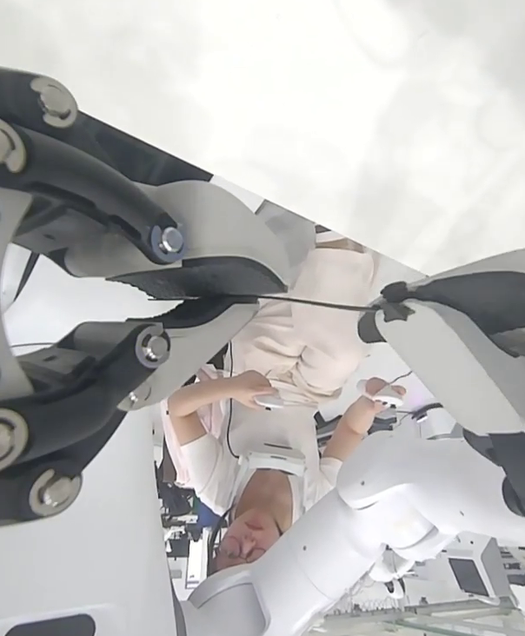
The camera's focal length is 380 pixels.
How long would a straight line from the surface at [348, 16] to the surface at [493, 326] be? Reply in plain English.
The estimated distance from the surface at [493, 326] to the surface at [348, 16] is 25 cm.

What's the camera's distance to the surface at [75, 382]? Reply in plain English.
Measured from the camera, the surface at [75, 382] is 7 cm away.

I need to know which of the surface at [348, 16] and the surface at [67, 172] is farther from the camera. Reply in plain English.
Of the pair the surface at [348, 16] and the surface at [67, 172], the one farther out is the surface at [348, 16].

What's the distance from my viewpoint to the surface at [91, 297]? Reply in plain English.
From where the picture was taken, the surface at [91, 297] is about 44 cm away.

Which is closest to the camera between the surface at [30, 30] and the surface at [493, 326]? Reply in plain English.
When the surface at [30, 30] and the surface at [493, 326] are compared by distance to the camera, the closer is the surface at [493, 326].

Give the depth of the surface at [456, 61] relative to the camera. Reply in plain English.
From the viewpoint of this photo, the surface at [456, 61] is 27 cm away.

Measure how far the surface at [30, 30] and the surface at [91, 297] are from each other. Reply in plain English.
The actual distance between the surface at [30, 30] and the surface at [91, 297] is close to 26 cm.

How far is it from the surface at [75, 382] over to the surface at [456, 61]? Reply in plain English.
Between the surface at [75, 382] and the surface at [456, 61], the distance is 33 cm.

